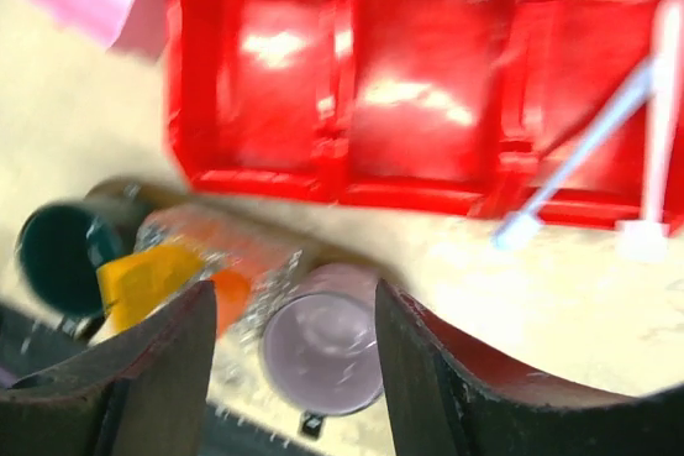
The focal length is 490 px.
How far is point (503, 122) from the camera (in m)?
0.304
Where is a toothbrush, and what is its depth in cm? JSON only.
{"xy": [517, 230], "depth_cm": 31.9}
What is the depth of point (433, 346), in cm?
9.1
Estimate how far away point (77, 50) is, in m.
0.438
